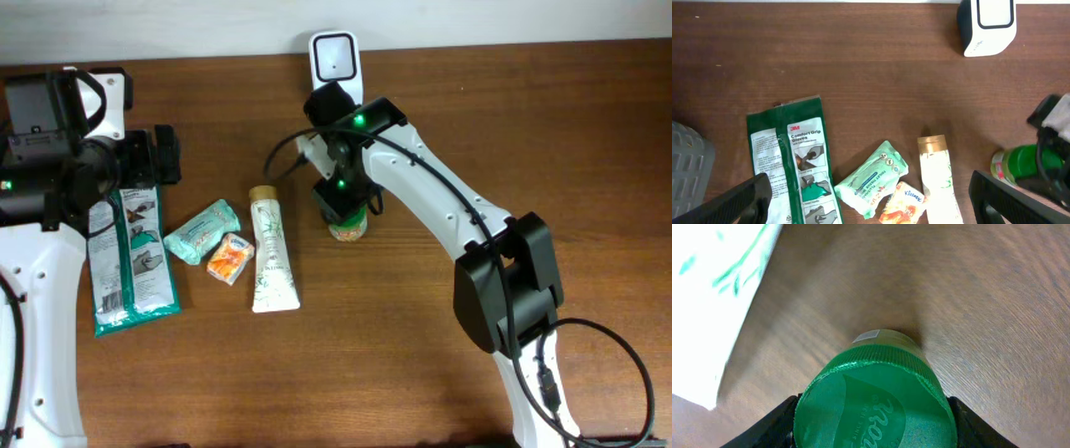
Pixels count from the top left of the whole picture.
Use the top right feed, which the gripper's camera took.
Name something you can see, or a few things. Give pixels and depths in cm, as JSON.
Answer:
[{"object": "scanner", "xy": [986, 25], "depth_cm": 37.6}, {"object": "jar", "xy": [1020, 165], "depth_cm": 28.7}]

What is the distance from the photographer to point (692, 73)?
38.6 cm

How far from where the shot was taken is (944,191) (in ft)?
1.066

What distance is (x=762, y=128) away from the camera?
35.7cm

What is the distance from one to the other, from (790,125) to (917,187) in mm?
250

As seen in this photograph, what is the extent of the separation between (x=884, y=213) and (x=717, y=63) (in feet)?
1.385

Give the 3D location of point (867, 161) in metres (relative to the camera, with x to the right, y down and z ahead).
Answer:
(-0.006, 0.084, 0.345)

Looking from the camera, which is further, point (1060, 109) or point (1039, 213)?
point (1060, 109)

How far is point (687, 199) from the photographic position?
290 millimetres

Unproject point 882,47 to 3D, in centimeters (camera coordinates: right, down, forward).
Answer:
(2.3, -13.7, 42.6)

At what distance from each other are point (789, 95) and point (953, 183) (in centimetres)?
34.6

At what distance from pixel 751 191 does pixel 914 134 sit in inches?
12.93

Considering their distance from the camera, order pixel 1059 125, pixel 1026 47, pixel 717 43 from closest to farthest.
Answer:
1. pixel 1059 125
2. pixel 717 43
3. pixel 1026 47

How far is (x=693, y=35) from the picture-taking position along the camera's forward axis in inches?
16.04

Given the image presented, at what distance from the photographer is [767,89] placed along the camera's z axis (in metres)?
0.387

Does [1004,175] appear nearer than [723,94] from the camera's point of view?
Yes

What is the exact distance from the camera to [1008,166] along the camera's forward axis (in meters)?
0.313

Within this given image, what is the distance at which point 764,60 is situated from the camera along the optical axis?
1.320 ft
